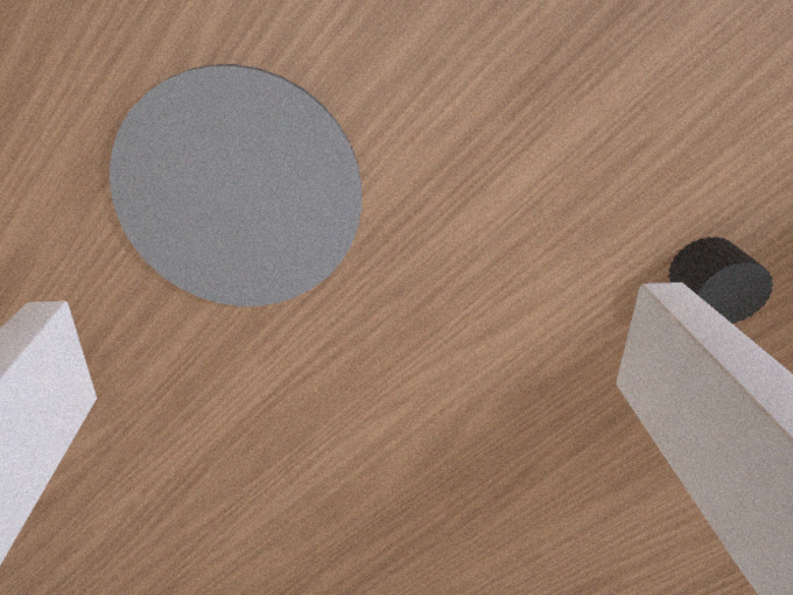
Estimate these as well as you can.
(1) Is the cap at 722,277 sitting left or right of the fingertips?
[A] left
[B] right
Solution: [B] right
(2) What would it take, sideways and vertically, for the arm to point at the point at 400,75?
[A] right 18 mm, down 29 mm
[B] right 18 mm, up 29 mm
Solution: [B] right 18 mm, up 29 mm
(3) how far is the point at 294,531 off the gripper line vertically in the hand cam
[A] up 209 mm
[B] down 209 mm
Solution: [B] down 209 mm
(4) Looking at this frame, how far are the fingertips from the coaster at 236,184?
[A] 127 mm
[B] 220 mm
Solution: [A] 127 mm
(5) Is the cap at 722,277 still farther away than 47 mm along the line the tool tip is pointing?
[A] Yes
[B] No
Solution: [A] Yes
